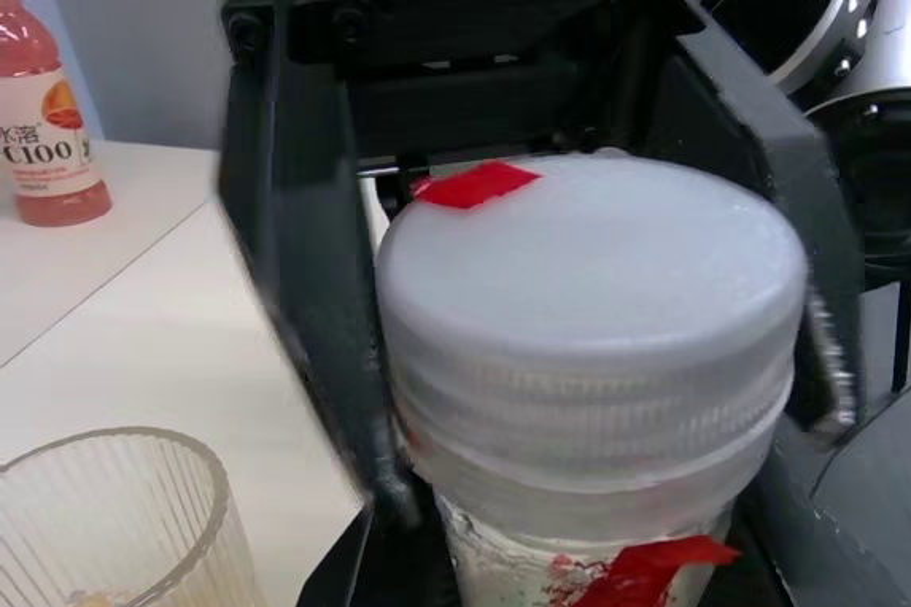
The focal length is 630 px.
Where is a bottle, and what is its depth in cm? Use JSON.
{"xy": [627, 266], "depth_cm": 5.4}
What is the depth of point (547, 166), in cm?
6.3
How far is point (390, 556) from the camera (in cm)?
6.1
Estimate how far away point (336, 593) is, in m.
0.060
